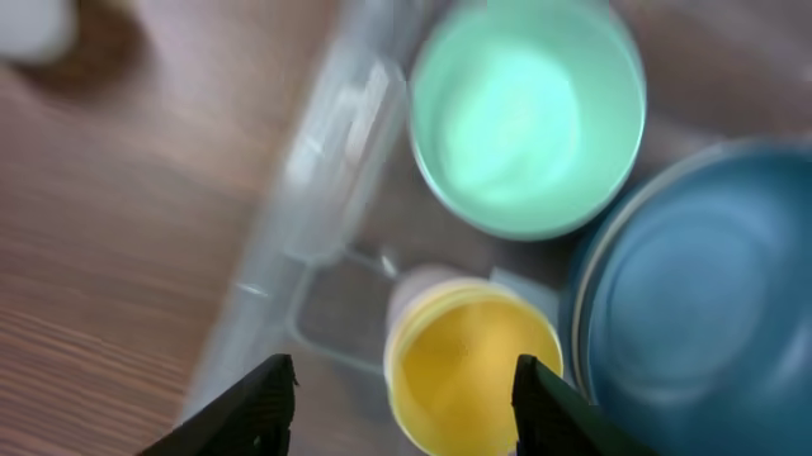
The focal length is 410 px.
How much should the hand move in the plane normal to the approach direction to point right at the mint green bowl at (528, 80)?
7.2 centimetres right, then 4.4 centimetres up

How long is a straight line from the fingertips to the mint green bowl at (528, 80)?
~20.4 centimetres

